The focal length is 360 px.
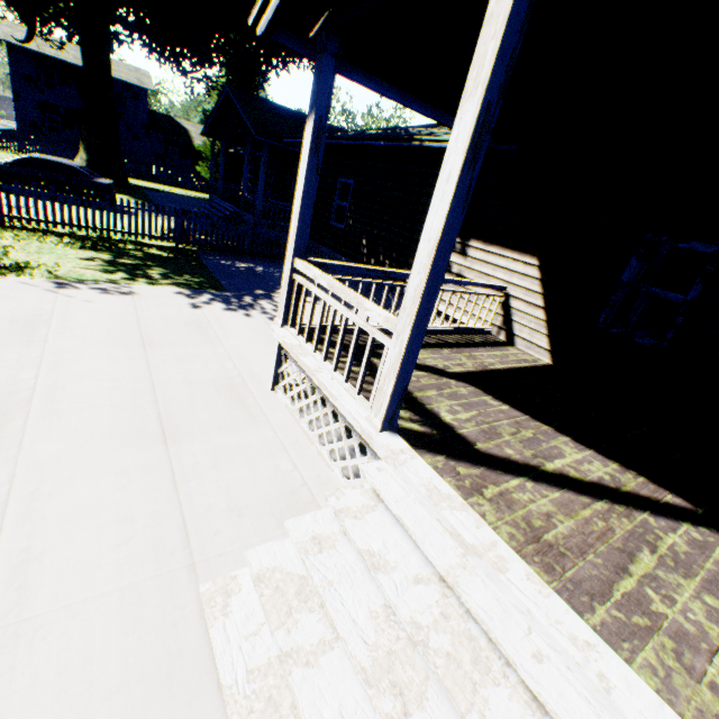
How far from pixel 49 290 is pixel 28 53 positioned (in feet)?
135

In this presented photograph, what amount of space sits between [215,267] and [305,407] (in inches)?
334

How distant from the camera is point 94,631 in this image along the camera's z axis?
2.38 metres

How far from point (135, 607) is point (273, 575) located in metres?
0.99

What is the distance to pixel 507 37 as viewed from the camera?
2.24m

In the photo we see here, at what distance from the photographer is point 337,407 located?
375cm

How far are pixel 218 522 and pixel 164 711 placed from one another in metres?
1.34

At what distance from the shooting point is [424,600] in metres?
2.29

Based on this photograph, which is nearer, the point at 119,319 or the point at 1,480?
the point at 1,480

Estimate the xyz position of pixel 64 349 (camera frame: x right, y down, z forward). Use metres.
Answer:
(-4.34, -0.14, 5.29)

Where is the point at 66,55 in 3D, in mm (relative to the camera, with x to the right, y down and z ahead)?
(-26254, -27261, 32250)

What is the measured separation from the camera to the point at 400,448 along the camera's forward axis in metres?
3.20

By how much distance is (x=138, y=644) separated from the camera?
238 centimetres

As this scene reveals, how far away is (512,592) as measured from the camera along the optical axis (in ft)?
7.10

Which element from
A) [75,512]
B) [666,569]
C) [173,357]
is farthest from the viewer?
[173,357]

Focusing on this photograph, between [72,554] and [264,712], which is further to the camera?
[72,554]

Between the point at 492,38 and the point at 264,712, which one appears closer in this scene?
the point at 264,712

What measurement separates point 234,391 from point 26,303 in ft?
14.2

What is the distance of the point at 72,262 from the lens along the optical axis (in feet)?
28.9

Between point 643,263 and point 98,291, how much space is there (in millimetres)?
14229

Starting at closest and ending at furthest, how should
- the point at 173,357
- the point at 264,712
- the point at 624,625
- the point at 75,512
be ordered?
the point at 264,712, the point at 624,625, the point at 75,512, the point at 173,357

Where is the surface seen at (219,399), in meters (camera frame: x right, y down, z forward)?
(-1.98, 0.56, 5.08)

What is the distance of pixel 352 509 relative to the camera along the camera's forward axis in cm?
282
